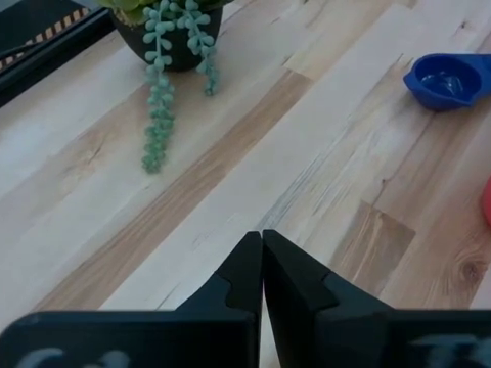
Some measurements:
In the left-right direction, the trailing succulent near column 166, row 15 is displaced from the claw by 2.4 in to the left.
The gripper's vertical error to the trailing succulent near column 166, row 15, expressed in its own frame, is 3.7 in up.
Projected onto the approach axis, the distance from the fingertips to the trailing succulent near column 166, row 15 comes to 7.8 in.
